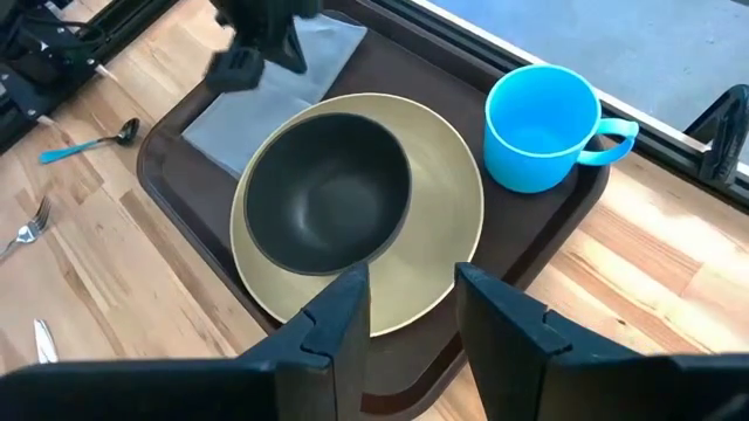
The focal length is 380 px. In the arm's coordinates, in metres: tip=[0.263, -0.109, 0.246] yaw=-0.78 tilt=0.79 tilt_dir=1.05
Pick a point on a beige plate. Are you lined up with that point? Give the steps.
Beige plate: at (435, 241)
Going straight down, the gripper lands at: (467, 341)
Offset right in the image: about -0.022 m
Offset up in the image: about 0.091 m
Image right, in the arm's axes = (cos(yaw), sin(yaw)) = (cos(-0.78), sin(-0.78)) = (0.711, -0.703)
Image up, in the arm's axes = (-sin(yaw), cos(yaw)) = (0.703, 0.711)
Move = offset right * image right + offset up * image up = -0.022 * (0.711, -0.703) + 0.091 * (0.703, 0.711) = (0.048, 0.080) m
New position = tip + move = (0.263, -0.109) + (0.048, 0.080) = (0.311, -0.029) m
Distance to move = sqrt(0.048^2 + 0.080^2) = 0.093 m
Lined up (within 0.02 m)? 0.093 >= 0.02, so no
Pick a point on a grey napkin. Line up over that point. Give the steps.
Grey napkin: at (238, 122)
Going straight down, the gripper lands at: (467, 341)
Offset right in the image: about -0.251 m
Offset up in the image: about 0.254 m
Image right, in the arm's axes = (cos(yaw), sin(yaw)) = (cos(-0.78), sin(-0.78)) = (0.711, -0.703)
Image up, in the arm's axes = (-sin(yaw), cos(yaw)) = (0.703, 0.711)
Move = offset right * image right + offset up * image up = -0.251 * (0.711, -0.703) + 0.254 * (0.703, 0.711) = (0.000, 0.357) m
New position = tip + move = (0.263, -0.109) + (0.000, 0.357) = (0.263, 0.248) m
Distance to move = sqrt(0.000^2 + 0.357^2) = 0.357 m
Lined up before moving (within 0.02 m)? 0.357 >= 0.02, so no
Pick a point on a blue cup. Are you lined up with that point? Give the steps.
Blue cup: at (544, 122)
Going straight down, the gripper lands at: (467, 341)
Offset right in the image: about 0.089 m
Offset up in the image: about 0.192 m
Image right, in the arm's axes = (cos(yaw), sin(yaw)) = (cos(-0.78), sin(-0.78)) = (0.711, -0.703)
Image up, in the arm's axes = (-sin(yaw), cos(yaw)) = (0.703, 0.711)
Move = offset right * image right + offset up * image up = 0.089 * (0.711, -0.703) + 0.192 * (0.703, 0.711) = (0.198, 0.074) m
New position = tip + move = (0.263, -0.109) + (0.198, 0.074) = (0.461, -0.035) m
Distance to move = sqrt(0.198^2 + 0.074^2) = 0.211 m
Lined up (within 0.02 m)? 0.211 >= 0.02, so no
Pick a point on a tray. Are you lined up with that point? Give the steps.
Tray: at (406, 64)
Going straight down, the gripper lands at: (467, 341)
Offset right in the image: about -0.045 m
Offset up in the image: about 0.313 m
Image right, in the arm's axes = (cos(yaw), sin(yaw)) = (cos(-0.78), sin(-0.78)) = (0.711, -0.703)
Image up, in the arm's axes = (-sin(yaw), cos(yaw)) = (0.703, 0.711)
Move = offset right * image right + offset up * image up = -0.045 * (0.711, -0.703) + 0.313 * (0.703, 0.711) = (0.188, 0.254) m
New position = tip + move = (0.263, -0.109) + (0.188, 0.254) = (0.451, 0.145) m
Distance to move = sqrt(0.188^2 + 0.254^2) = 0.316 m
Lined up (within 0.02 m)? 0.316 >= 0.02, so no
